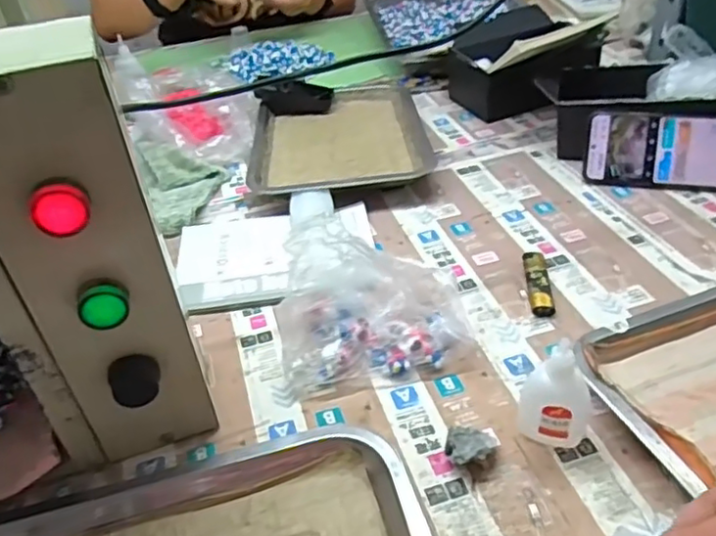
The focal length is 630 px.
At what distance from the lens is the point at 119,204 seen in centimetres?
34.3

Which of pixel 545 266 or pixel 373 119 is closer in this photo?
pixel 545 266

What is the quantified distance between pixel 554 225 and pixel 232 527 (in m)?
0.43

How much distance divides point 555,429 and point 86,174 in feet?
1.09

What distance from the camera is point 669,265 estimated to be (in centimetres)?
57.6

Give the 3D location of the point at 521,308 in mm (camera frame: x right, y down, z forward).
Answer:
(143, 35, 548)

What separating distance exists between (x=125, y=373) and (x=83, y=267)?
0.262ft

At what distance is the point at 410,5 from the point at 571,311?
2.566 ft

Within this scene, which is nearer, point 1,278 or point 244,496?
point 1,278

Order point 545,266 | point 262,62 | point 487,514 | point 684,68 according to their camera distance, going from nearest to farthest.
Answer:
1. point 487,514
2. point 545,266
3. point 684,68
4. point 262,62

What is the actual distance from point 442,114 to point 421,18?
12.55 inches

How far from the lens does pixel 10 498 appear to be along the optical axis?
0.43 meters

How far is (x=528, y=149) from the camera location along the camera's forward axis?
75.9 centimetres

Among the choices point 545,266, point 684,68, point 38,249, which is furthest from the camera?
point 684,68

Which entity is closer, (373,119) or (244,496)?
(244,496)

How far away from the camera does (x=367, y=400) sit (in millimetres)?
479

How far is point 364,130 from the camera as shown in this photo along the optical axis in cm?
81.0

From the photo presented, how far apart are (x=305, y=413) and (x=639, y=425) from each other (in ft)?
0.77

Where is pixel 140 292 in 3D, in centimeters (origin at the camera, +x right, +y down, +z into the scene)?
(-13.3, 1.5, 38.2)

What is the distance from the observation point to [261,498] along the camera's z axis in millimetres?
413

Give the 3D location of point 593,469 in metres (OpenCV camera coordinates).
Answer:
(0.158, 0.136, 0.421)

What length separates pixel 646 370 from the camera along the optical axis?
482 mm

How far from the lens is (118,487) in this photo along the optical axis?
0.44 m
